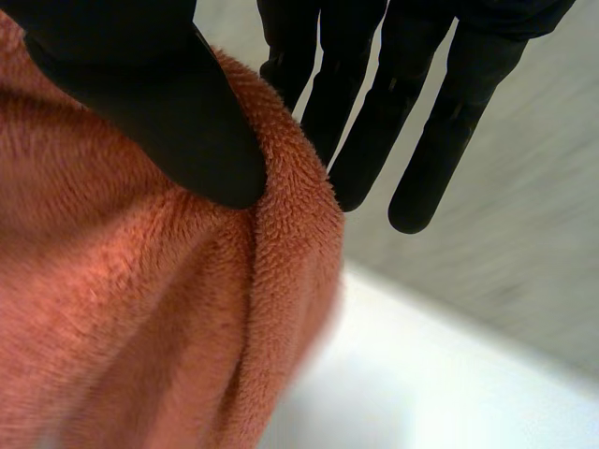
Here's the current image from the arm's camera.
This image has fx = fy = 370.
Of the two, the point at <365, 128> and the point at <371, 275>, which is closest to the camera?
The point at <365, 128>.
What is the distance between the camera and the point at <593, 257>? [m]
0.462 meters.
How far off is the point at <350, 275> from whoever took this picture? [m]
0.590 meters.
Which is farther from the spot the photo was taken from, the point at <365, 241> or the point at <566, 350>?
The point at <365, 241>.
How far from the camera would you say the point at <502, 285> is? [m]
0.518 meters.
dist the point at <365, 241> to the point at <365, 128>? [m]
0.501 meters.
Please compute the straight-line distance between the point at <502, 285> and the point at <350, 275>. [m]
0.217 meters.
